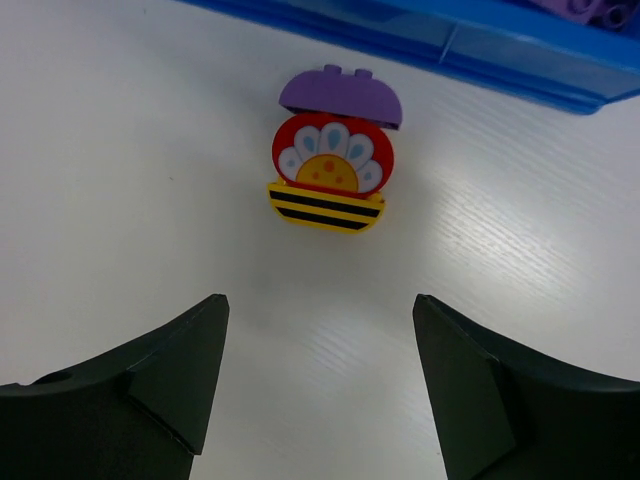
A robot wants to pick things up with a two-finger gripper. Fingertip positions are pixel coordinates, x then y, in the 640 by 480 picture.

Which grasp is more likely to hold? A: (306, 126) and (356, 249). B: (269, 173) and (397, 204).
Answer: B

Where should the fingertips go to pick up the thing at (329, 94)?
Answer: [[267, 140], [413, 164]]

